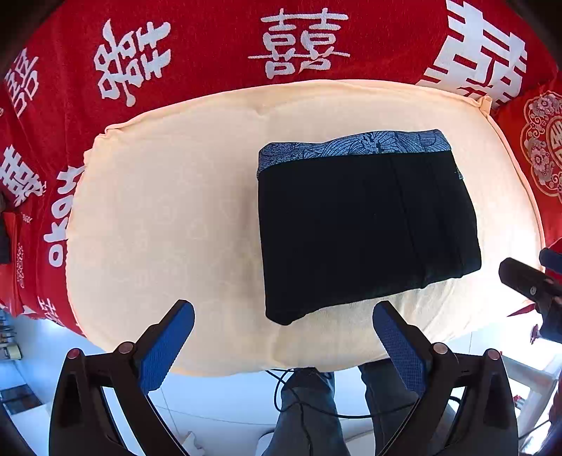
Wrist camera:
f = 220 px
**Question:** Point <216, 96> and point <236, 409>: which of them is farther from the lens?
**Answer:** point <236, 409>

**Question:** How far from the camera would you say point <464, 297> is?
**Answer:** 10.4 inches

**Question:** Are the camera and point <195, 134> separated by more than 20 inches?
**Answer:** nope

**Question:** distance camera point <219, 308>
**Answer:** 11.9 inches

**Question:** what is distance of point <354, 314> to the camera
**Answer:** 11.3 inches

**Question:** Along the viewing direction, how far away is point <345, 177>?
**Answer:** 8.9 inches

